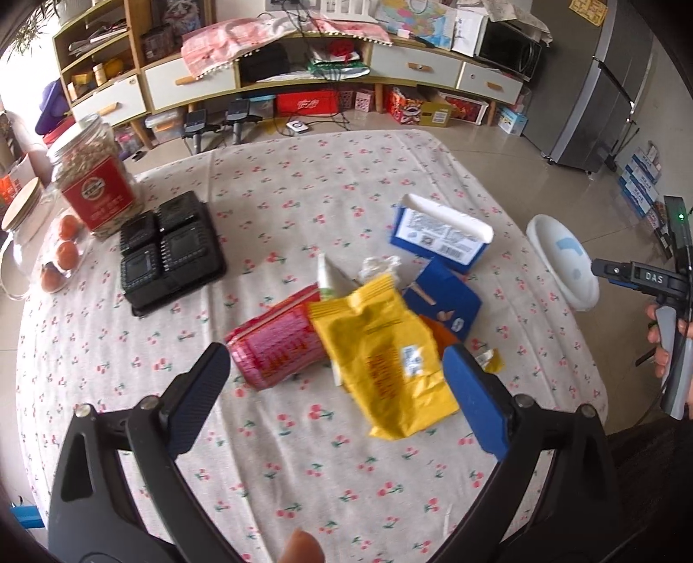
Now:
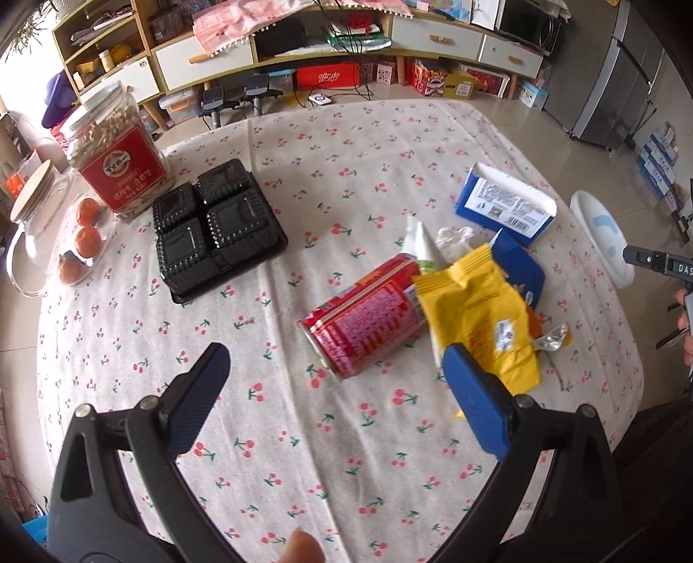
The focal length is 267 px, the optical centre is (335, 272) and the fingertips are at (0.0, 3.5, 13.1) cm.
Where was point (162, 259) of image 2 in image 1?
[124, 277]
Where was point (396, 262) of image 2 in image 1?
[309, 289]
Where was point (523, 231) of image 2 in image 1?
[458, 259]
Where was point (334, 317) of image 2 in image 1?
[247, 334]
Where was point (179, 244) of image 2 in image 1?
[140, 265]
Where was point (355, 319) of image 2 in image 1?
[263, 337]
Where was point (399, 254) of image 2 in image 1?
[315, 282]
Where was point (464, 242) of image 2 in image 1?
[391, 270]
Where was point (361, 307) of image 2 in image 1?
[270, 327]
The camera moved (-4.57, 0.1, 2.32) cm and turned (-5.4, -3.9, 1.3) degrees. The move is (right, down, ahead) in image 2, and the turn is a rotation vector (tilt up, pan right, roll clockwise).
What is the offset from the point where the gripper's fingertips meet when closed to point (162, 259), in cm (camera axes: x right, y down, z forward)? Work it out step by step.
In image 1: (124, 277)
Lens distortion: too large to triangulate
Estimated depth: about 18.2 cm
Right of the camera: about -13.9 cm
Down from the camera: about -1.1 cm
Offset = (right, down, depth) - fingertips = (-13.9, -1.1, 18.2) - (0.0, 3.5, 13.1) = (-13.9, -4.6, 5.1) cm
Would closing now pinch that exact spot? no
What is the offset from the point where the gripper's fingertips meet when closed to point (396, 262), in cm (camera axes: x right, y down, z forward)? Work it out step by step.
In image 1: (309, 289)
Lens distortion: small
Corrected for the turn = (309, 289) rotated by (5.4, 3.9, -1.3) degrees = (327, 264)
Shift in x = 327 - 396 = -69 px
Pixels from centre = 327 - 335 = -8 px
Depth = (focal length * move right - pixels from centre * move ahead) / shift = (267 * (-4.57) - (-8) * 2.32) / (-69) = (-1220.19 - (-18.56)) / (-69) = -1201.63 / (-69) = 17.4 cm
Right of the camera = (x - centre x) * depth / focal length = (396 - 335) * 17.4 / 267 = 4.0 cm
Down from the camera = (y - centre y) * depth / focal length = (262 - 272) * 17.4 / 267 = -0.7 cm
Offset = (right, down, depth) - fingertips = (4.0, -0.7, 17.4) - (0.0, 3.5, 13.1) = (4.0, -4.2, 4.3) cm
Would closing now pinch that exact spot? no
